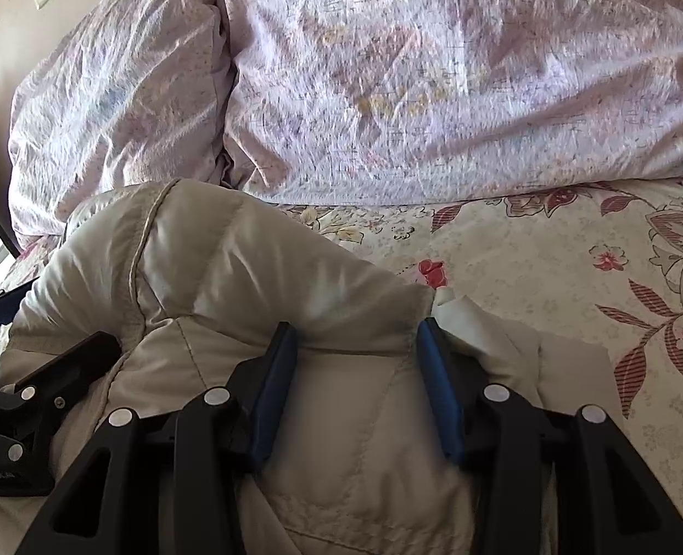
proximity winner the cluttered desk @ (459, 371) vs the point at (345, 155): no cluttered desk visible
